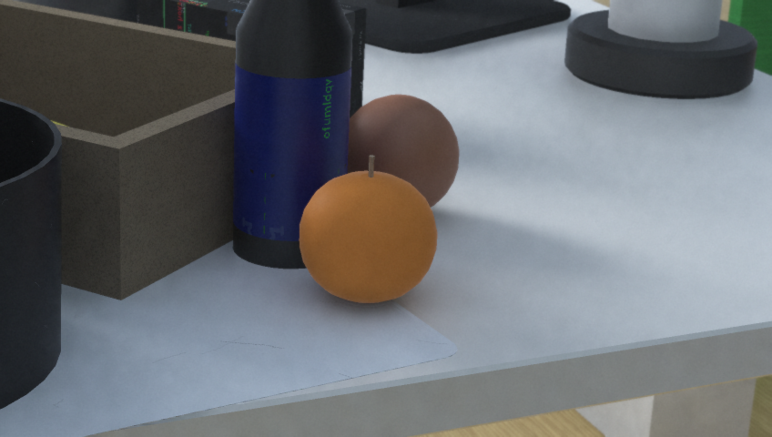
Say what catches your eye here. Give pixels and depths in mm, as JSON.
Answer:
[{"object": "ball", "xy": [405, 143], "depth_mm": 830}]

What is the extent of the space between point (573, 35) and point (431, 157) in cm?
35.9

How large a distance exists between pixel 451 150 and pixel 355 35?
198 millimetres

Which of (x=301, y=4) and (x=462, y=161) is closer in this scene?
(x=301, y=4)

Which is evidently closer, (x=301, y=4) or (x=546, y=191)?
(x=301, y=4)

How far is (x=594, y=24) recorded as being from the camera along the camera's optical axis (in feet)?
3.863

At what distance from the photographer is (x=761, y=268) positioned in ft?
2.698

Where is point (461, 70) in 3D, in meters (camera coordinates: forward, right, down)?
(1.169, 0.056, -0.110)

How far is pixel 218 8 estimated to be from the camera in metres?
1.000

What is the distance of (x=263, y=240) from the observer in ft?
2.581

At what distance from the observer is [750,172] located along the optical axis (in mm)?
973

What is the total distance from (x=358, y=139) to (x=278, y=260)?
0.294 ft

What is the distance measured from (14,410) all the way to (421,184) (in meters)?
0.279

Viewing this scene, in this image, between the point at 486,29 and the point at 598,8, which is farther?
the point at 598,8

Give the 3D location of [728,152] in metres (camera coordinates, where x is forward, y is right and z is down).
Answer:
(1.009, 0.219, -0.042)

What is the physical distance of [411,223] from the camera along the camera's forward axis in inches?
28.62

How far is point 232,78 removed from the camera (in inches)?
35.66

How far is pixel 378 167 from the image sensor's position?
0.832 m
